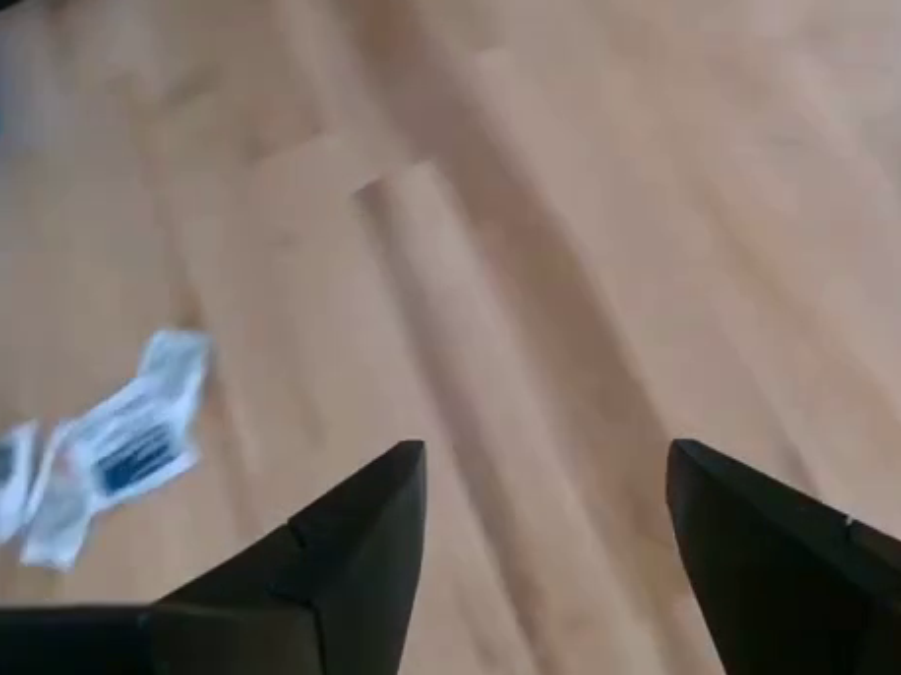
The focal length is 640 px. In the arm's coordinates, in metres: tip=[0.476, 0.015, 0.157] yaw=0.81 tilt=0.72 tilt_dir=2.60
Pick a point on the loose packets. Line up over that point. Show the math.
Loose packets: at (73, 453)
Going straight down, the gripper lands at: (592, 530)
Offset right in the image ~ -0.235 m
Offset up in the image ~ 0.033 m
Image right, in the arm's axes = (cos(yaw), sin(yaw)) = (cos(0.81), sin(0.81)) = (0.689, 0.724)
Image up, in the arm's axes = (-sin(yaw), cos(yaw)) = (-0.724, 0.689)
Move = offset right * image right + offset up * image up = -0.235 * (0.689, 0.724) + 0.033 * (-0.724, 0.689) = (-0.186, -0.147) m
New position = tip + move = (0.476, 0.015) + (-0.186, -0.147) = (0.290, -0.132) m
Distance to move = sqrt((-0.186)**2 + (-0.147)**2) = 0.237 m
Already lined up (within 0.02 m)? 0.237 >= 0.02, so no
